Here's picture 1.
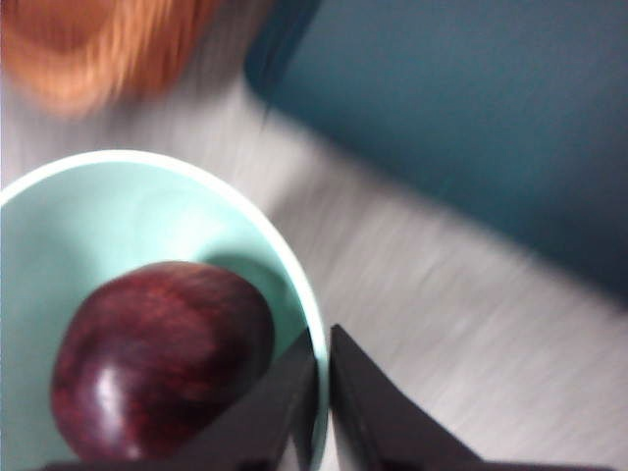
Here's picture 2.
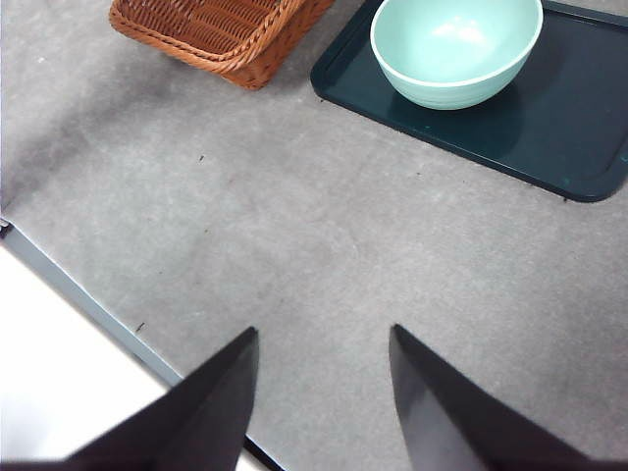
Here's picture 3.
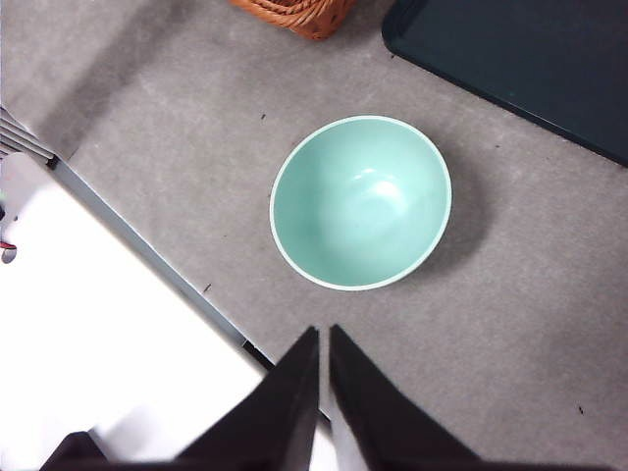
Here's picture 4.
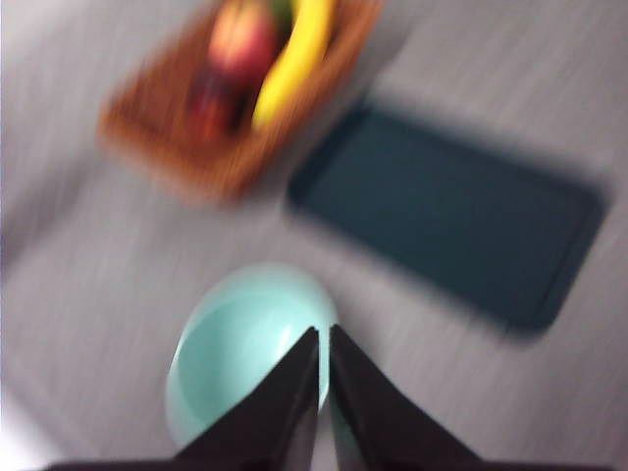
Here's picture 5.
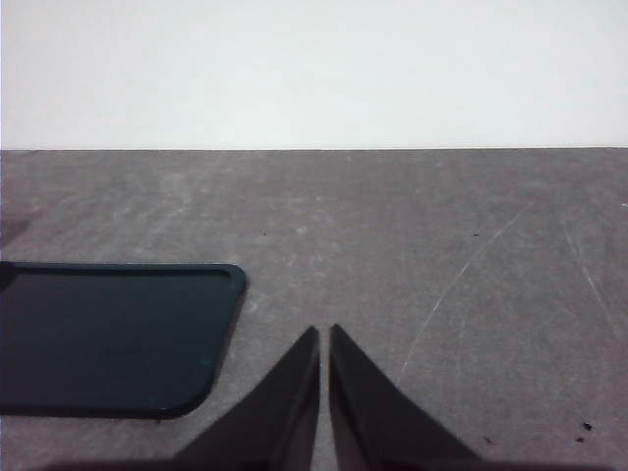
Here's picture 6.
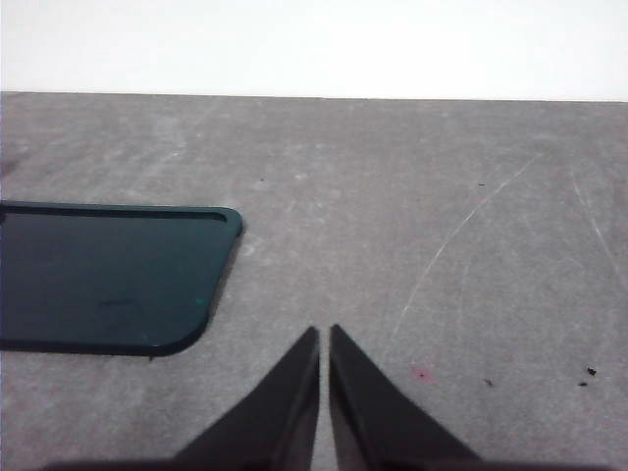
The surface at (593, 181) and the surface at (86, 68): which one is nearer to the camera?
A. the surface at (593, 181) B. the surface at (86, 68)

A

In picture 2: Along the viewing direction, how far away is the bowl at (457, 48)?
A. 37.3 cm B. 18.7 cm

A

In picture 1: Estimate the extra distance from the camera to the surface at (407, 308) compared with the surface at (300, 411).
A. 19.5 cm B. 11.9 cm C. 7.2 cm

B

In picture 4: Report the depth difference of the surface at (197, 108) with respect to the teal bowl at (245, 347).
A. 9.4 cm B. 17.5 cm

A

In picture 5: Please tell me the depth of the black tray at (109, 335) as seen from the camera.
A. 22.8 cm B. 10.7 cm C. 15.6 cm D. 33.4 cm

D

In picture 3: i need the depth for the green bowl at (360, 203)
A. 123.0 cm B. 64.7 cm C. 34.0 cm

C

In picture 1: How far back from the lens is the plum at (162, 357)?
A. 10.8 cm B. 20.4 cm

A

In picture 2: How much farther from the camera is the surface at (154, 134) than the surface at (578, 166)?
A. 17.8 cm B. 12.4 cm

B

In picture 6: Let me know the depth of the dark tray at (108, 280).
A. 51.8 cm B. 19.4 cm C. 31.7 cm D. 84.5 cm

C

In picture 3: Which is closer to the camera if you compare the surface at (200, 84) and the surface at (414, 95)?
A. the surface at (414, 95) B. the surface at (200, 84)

A

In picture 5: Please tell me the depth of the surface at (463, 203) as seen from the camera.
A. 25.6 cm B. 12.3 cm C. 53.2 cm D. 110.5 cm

C

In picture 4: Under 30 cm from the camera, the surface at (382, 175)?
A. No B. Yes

A

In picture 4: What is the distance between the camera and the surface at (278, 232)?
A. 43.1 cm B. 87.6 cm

A

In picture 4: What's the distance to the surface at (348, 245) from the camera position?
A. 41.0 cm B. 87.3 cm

A

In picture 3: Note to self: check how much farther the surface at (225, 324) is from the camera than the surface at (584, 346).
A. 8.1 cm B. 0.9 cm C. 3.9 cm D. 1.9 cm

A

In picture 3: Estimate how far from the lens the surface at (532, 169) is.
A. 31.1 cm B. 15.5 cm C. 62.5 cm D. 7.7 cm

A

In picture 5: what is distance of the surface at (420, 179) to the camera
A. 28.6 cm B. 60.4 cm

B

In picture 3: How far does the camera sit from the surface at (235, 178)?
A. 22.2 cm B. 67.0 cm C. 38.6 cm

C

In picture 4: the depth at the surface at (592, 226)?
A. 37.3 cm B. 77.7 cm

A

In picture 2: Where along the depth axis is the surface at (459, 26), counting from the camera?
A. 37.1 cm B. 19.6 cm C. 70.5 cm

A

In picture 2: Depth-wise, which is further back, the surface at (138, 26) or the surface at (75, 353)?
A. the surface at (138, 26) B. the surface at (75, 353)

A

